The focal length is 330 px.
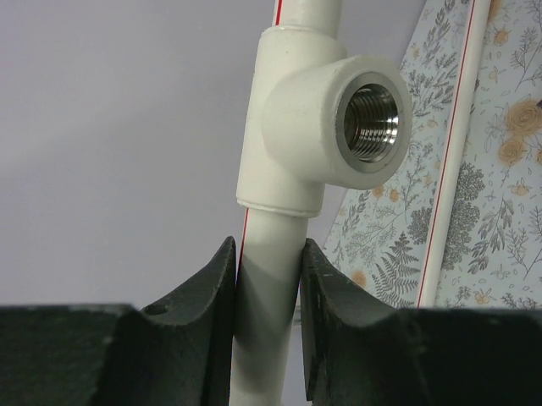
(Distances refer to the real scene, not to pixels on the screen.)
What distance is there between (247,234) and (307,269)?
28 mm

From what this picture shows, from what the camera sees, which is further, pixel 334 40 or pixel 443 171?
pixel 443 171

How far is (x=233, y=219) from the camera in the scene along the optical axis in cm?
59.0

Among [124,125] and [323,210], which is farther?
[323,210]

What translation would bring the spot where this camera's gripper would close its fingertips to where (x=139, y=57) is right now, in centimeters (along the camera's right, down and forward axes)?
(-17.4, -20.8, 27.6)

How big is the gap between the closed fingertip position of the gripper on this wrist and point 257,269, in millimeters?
27

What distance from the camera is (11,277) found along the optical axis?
0.480m

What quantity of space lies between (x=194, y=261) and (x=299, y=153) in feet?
1.738

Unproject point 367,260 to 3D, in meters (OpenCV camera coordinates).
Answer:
(0.165, 0.104, 0.602)

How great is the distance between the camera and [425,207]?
19.89 inches

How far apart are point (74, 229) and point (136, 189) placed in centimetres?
10.6

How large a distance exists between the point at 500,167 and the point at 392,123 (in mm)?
396

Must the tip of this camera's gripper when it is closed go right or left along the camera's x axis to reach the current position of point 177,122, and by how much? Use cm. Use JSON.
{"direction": "left", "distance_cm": 14.1}

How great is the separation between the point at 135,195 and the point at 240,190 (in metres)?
0.425

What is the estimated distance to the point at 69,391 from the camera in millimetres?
29

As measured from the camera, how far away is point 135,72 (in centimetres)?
43.1

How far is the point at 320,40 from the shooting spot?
11.2cm

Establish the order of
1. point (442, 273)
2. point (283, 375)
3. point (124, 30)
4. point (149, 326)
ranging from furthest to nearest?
1. point (442, 273)
2. point (124, 30)
3. point (283, 375)
4. point (149, 326)

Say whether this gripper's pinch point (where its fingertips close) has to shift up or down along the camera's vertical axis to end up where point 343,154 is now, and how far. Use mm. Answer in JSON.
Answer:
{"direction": "up", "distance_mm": 34}

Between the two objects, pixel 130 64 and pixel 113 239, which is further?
pixel 113 239

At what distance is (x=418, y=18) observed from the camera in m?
0.547

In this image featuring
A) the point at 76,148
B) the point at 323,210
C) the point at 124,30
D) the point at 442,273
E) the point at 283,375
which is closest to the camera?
the point at 283,375

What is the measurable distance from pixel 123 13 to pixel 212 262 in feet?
1.353

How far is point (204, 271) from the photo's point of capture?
4.11 inches

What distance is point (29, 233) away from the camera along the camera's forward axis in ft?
1.521

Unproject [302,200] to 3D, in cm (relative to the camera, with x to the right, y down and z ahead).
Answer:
(0.9, -0.1, 11.8)

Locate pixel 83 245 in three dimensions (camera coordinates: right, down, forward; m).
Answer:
(-0.293, 0.064, 0.501)
